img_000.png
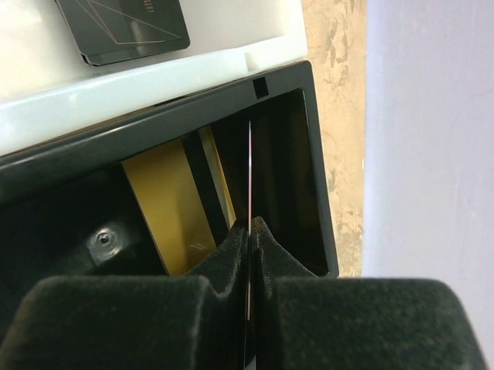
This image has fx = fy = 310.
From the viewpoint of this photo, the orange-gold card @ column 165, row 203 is 6.7 inches away.
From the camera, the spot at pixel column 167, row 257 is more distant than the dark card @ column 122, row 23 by 1.5 inches.
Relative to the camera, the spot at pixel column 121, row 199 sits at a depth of 6.1 inches.
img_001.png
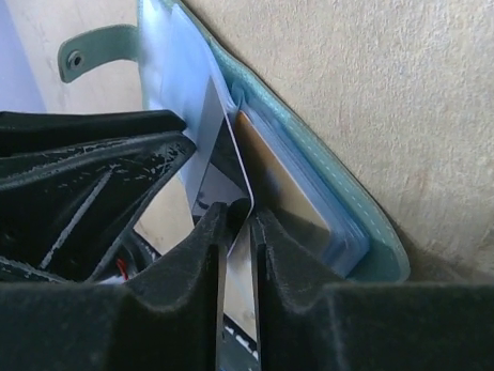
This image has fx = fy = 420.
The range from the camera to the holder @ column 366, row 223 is 4.6 inches.
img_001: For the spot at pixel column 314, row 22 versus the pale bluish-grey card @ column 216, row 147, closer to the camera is the spot at pixel column 314, row 22.
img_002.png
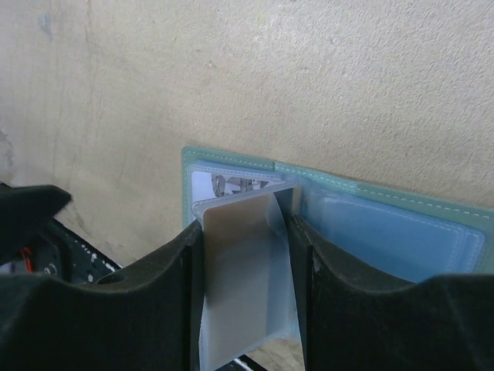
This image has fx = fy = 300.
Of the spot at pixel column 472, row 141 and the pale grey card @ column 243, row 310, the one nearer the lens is the spot at pixel column 472, row 141.
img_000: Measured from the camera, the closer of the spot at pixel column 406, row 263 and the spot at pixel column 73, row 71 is the spot at pixel column 73, row 71.
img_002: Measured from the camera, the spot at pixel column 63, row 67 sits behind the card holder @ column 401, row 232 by 3.4 inches.
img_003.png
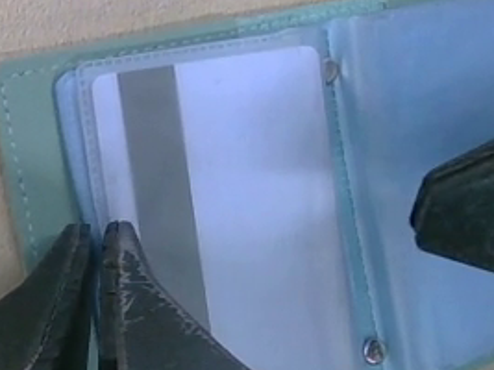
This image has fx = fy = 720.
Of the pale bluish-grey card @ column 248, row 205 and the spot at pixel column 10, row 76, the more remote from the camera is the pale bluish-grey card @ column 248, row 205.
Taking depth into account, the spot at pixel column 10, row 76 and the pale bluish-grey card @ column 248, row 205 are 2.5 inches apart.
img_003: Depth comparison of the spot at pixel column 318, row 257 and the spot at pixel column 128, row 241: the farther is the spot at pixel column 318, row 257.
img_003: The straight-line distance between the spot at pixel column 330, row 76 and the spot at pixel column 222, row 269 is 2.1 inches.
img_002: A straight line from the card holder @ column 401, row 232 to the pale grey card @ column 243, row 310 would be 3.2 inches long.
